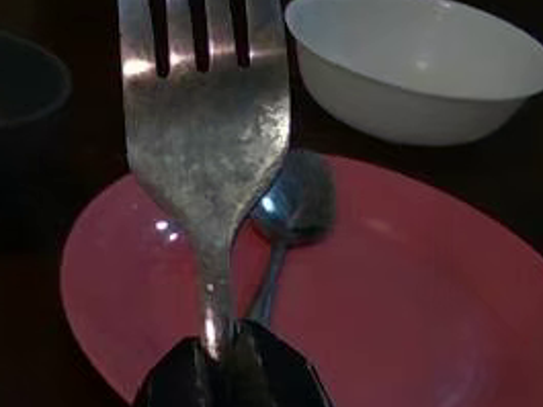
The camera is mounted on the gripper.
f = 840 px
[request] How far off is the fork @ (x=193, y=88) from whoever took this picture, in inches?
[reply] roughly 4.8 inches
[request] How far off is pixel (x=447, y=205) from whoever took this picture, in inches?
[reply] roughly 15.0 inches
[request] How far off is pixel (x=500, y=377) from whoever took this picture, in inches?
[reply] roughly 12.4 inches
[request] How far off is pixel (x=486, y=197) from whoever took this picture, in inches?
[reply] roughly 17.2 inches
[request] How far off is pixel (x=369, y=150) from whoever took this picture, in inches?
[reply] roughly 17.8 inches
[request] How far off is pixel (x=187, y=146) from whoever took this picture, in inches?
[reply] roughly 4.7 inches
